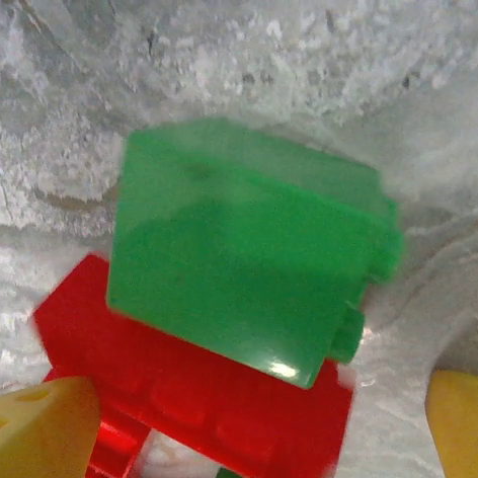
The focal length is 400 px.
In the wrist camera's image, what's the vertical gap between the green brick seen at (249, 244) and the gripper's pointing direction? 4.6 centimetres up
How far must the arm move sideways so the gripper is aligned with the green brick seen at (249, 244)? 0.3 centimetres left
